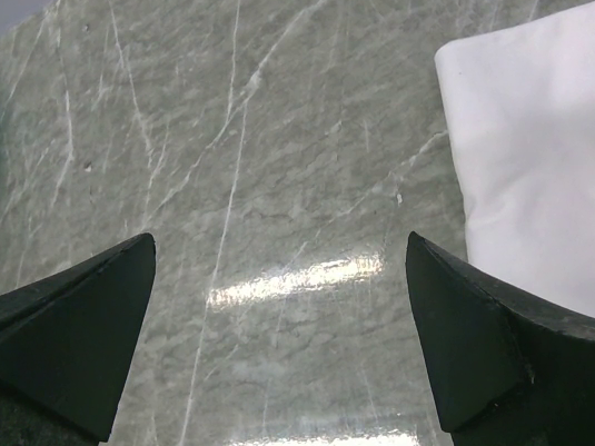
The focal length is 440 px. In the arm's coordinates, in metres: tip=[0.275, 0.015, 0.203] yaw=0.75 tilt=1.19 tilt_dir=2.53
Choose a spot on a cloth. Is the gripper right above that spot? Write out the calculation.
Cloth: at (541, 92)
Where the gripper would land: (415, 277)
Gap right in the image ≈ 0.095 m
Gap up in the image ≈ 0.110 m
Image right, in the arm's axes = (cos(yaw), sin(yaw)) = (cos(0.75), sin(0.75)) = (0.732, 0.682)
Image up, in the arm's axes = (-sin(yaw), cos(yaw)) = (-0.682, 0.732)
Move = gap right × image right + gap up × image up = 0.095 × (0.732, 0.682) + 0.110 × (-0.682, 0.732) = (-0.005, 0.145) m
New position = tip + move = (0.275, 0.015) + (-0.005, 0.145) = (0.270, 0.160) m
Distance to move = √((-0.005)² + 0.145²) = 0.145 m
Lined up (within 0.02 m)? 0.145 ≥ 0.02, so no
